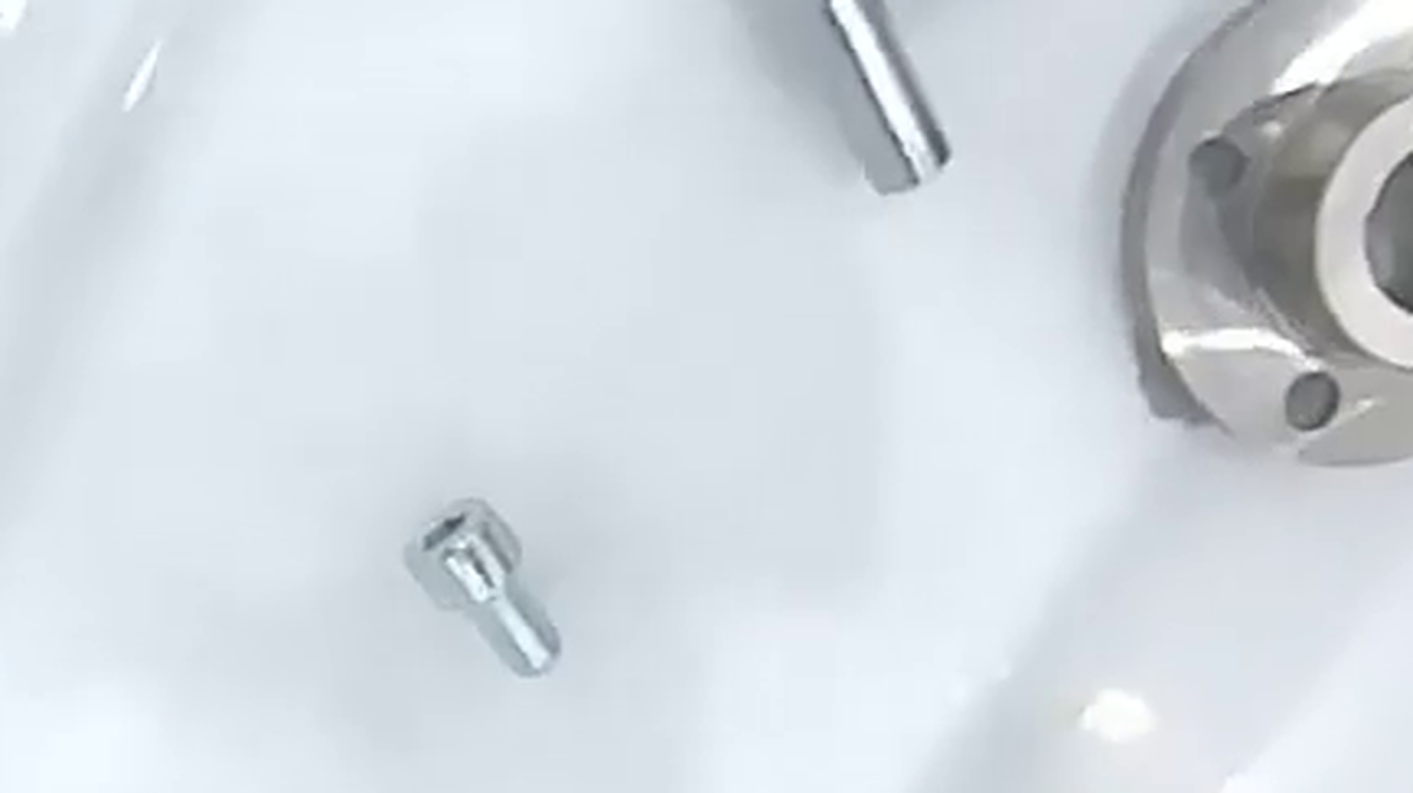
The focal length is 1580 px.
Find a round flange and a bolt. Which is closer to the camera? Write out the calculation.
Round flange: at (1372, 181), depth: about 17.1 cm
Bolt: at (471, 566), depth: about 19.4 cm
Compare the depths: 17.1 < 19.4
Closer: round flange
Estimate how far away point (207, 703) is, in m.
0.200
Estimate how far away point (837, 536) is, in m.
0.200
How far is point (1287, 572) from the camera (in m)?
0.207
